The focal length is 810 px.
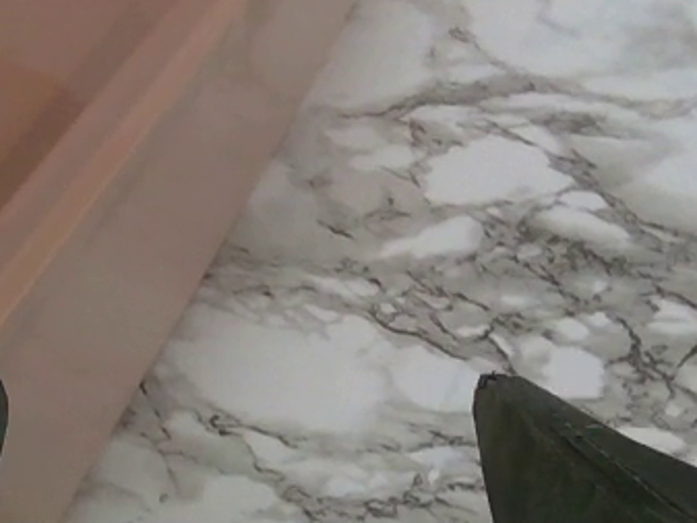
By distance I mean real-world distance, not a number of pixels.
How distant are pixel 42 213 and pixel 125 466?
11.1cm

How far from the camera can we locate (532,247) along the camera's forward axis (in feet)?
1.030

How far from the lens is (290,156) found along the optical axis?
13.81 inches

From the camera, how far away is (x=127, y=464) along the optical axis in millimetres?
258

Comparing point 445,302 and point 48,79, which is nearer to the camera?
point 48,79

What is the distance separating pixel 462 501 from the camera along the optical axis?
249 millimetres

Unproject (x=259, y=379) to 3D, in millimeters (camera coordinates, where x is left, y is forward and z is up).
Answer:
(31, 279, -41)

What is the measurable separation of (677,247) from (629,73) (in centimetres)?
10.4

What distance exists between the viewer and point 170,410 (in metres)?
0.271

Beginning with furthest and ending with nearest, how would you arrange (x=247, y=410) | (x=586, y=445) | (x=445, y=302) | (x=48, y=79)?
(x=445, y=302) → (x=247, y=410) → (x=48, y=79) → (x=586, y=445)

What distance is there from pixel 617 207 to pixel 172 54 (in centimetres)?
19.0

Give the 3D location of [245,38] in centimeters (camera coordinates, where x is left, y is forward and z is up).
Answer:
(3.3, 25.8, 7.1)

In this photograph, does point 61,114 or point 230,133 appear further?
point 230,133

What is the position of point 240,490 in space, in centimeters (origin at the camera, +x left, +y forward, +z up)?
(3.4, 25.2, -7.3)

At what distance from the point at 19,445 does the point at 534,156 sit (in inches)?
9.31

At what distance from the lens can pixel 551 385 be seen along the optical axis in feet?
0.902

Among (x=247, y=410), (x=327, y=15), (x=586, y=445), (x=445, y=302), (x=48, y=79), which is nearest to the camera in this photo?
(x=586, y=445)

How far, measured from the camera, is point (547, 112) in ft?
1.192

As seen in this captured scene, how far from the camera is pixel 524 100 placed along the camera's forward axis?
1.214 feet

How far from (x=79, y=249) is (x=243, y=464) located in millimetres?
99

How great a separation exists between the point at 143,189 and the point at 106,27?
4.7 cm

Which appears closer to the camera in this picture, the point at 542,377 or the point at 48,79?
the point at 48,79

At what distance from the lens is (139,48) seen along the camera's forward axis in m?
0.203
